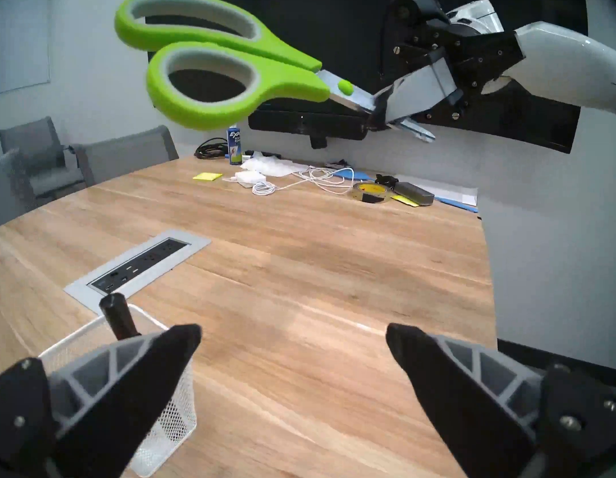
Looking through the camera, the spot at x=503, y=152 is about 90.6cm away.
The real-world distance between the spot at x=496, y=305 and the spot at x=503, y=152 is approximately 65.0cm.
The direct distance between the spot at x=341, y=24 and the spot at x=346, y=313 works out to 90.5cm.
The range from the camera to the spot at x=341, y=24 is 83.0cm.
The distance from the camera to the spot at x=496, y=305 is 114.3cm.
